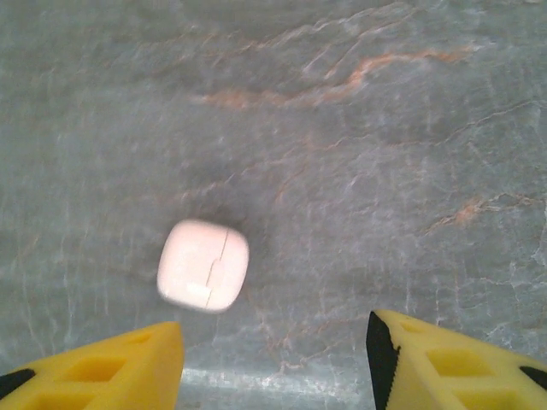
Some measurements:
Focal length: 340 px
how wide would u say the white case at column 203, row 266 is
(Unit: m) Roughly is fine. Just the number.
0.04
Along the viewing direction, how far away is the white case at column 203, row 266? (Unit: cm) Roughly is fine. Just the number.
17
